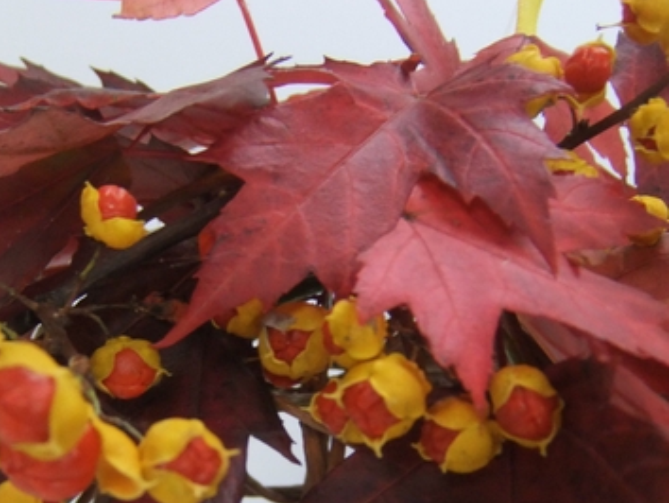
Which is farther away in this picture, the maple leaf stem located at (248, 21) or the red maple leaf located at (367, 173)? Answer in a sentence. Between the maple leaf stem located at (248, 21) and the red maple leaf located at (367, 173), the object deeper in the scene is the maple leaf stem.
Range to the yellow berry capsule located at (33, 401)? Answer in a sentence. From where the picture was taken, the yellow berry capsule located at (33, 401) is about 14.3 centimetres away.
Check the photo: how much farther is the spot at (656, 127) than the berry cluster located at (394, 386)? Answer in a sentence. Along the depth axis, the spot at (656, 127) lies beyond the berry cluster located at (394, 386) by 2.7 centimetres.
How far is the berry cluster located at (394, 386) away from the yellow berry capsule located at (33, 401)? Answer in a sentence. From the berry cluster located at (394, 386) to the yellow berry capsule located at (33, 401) it is 4.2 centimetres.
Is it the spot at (291, 212) or the spot at (658, 29) that's closer to the camera? Answer in a sentence. Comparing the spot at (291, 212) and the spot at (658, 29), the smaller distance from the camera belongs to the spot at (291, 212).
I'd like the distance from the camera to the spot at (450, 450). Answer in a sentence. The camera is separated from the spot at (450, 450) by 17.5 centimetres.
